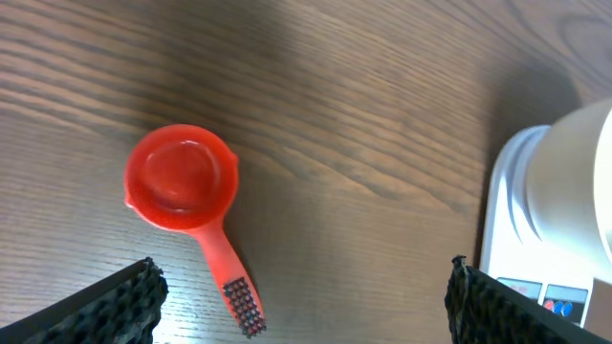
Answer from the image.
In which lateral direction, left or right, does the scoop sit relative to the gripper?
left

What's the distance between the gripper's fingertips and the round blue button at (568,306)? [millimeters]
372

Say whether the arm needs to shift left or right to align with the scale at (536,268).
right

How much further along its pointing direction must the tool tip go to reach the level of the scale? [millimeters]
162

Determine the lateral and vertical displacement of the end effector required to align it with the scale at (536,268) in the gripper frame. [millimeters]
right: 227, then down: 147

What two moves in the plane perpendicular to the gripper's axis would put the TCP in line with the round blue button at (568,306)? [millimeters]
right: 274, then down: 196

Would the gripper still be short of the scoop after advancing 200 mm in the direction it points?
no

